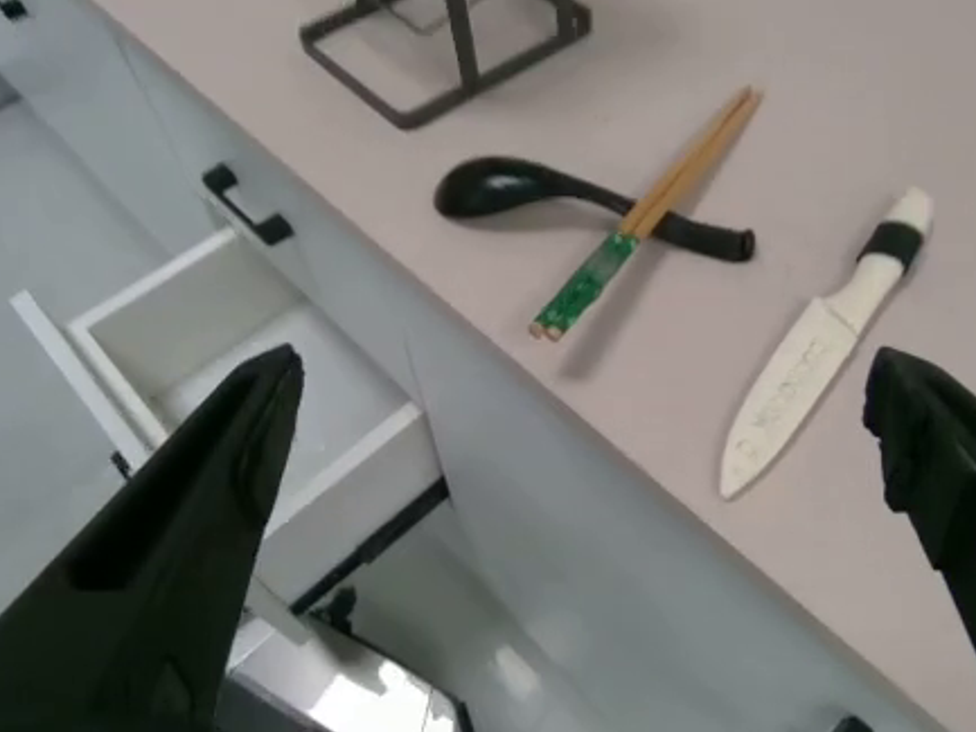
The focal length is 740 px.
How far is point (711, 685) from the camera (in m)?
0.503
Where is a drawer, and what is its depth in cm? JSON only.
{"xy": [147, 352], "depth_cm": 77.1}
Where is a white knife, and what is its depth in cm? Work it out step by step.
Pixel: (808, 356)
Edge pixels: (795, 325), (845, 360)
Span in pixels = sqrt((845 - 795)**2 + (360 - 325)**2) = 61 px
True span ~ 2.6 cm
Depth = focal length * true span / span in pixels = 740 * 2.6 / 61 = 31.5 cm
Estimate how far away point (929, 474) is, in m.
0.102
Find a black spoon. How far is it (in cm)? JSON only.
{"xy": [488, 185], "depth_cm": 36.7}
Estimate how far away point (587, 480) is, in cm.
41.3
